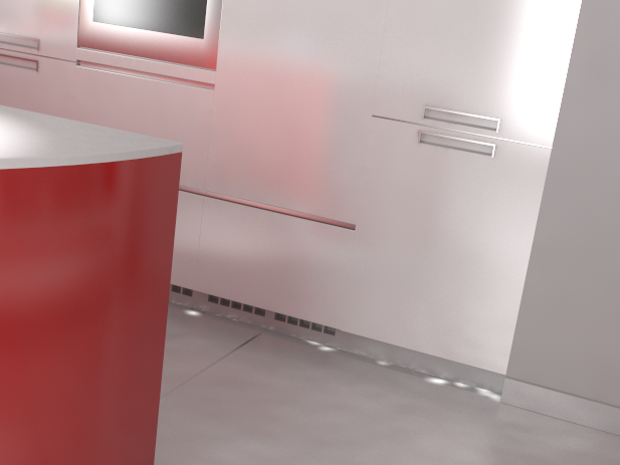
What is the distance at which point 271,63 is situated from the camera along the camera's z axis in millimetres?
3089

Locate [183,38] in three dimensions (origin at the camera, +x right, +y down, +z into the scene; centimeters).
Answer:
(-45, -69, 321)

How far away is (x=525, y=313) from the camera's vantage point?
290cm

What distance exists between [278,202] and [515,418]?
110cm

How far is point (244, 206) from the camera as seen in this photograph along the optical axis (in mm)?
3232

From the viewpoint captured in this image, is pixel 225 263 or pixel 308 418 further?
pixel 225 263

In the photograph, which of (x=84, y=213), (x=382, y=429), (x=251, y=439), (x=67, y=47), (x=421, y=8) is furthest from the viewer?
(x=67, y=47)

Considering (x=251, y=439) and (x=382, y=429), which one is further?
(x=382, y=429)

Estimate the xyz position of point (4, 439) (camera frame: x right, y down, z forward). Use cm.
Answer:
(-57, 39, 168)

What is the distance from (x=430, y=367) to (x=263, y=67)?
1.20 meters

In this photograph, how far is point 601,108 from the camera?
2692mm

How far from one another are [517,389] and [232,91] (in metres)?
1.42

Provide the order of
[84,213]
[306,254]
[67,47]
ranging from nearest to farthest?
1. [84,213]
2. [306,254]
3. [67,47]

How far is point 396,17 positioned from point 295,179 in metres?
0.65

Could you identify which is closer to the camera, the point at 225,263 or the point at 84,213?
the point at 84,213

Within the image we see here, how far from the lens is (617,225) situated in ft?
8.97

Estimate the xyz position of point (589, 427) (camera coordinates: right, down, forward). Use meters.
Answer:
(0.90, 0.63, 2.86)

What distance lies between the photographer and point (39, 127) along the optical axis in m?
1.86

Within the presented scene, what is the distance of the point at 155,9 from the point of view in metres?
3.23

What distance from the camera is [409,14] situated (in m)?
2.87

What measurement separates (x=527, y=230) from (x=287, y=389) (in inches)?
36.2

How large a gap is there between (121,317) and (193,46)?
1.60 metres

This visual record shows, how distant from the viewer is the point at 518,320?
9.55 feet
